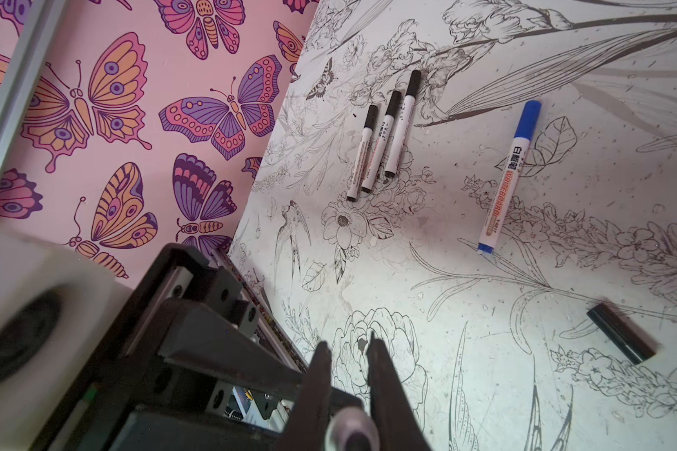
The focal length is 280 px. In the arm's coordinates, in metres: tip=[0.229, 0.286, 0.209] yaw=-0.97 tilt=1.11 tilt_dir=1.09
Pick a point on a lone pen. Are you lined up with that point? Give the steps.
Lone pen: at (509, 178)
Spot straight below the gripper: (513, 345)
Offset right in the image ≈ 0.033 m
Offset up in the image ≈ 0.126 m
Image right, in the arm's axes = (cos(yaw), sin(yaw)) = (cos(-0.97), sin(-0.97)) = (0.565, -0.825)
Image up, in the arm's axes = (-sin(yaw), cos(yaw)) = (0.825, 0.565)
Move = offset right · image right + offset up · image up = 0.033 · (0.565, -0.825) + 0.126 · (0.825, 0.565) = (0.123, 0.044) m
Goal = tip + move = (0.229, 0.286) + (0.123, 0.044) = (0.352, 0.330) m
Distance to move = √(0.123² + 0.044²) = 0.131 m
Lined up (within 0.02 m)? 0.131 ≥ 0.02, so no
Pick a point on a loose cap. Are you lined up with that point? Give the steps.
Loose cap: at (620, 339)
Spot straight below the gripper: (513, 345)
Offset right in the image ≈ 0.066 m
Offset up in the image ≈ 0.003 m
Image right, in the arm's axes = (cos(yaw), sin(yaw)) = (cos(-0.97), sin(-0.97)) = (0.565, -0.825)
Image up, in the arm's axes = (-sin(yaw), cos(yaw)) = (0.825, 0.565)
Move = offset right · image right + offset up · image up = 0.066 · (0.565, -0.825) + 0.003 · (0.825, 0.565) = (0.040, -0.053) m
Goal = tip + move = (0.229, 0.286) + (0.040, -0.053) = (0.269, 0.233) m
Distance to move = √(0.040² + (-0.053)²) = 0.066 m
Lined up (within 0.02 m)? 0.066 ≥ 0.02, so no
